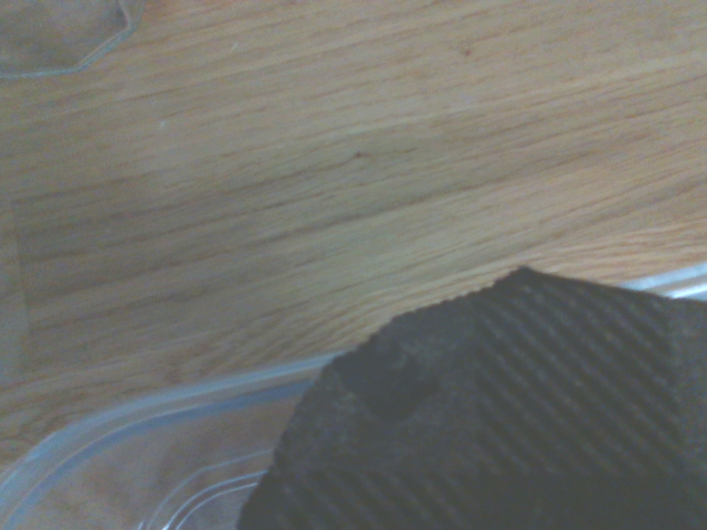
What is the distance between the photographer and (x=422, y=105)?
223mm

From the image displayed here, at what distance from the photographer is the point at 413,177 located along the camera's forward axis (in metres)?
0.216

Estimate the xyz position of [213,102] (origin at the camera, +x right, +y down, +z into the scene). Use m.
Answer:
(-0.046, -0.051, 0.219)

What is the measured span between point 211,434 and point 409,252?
0.261ft

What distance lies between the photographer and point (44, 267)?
0.660ft

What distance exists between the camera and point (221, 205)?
8.29 inches

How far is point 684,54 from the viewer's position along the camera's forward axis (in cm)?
23.3

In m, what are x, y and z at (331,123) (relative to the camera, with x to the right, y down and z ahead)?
(-0.008, -0.044, 0.219)

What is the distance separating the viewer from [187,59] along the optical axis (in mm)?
222

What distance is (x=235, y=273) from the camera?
0.673ft

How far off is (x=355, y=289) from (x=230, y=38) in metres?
0.095

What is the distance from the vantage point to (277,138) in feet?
0.713

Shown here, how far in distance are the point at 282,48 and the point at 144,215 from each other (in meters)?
0.073

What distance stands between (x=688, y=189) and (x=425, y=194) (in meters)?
0.084
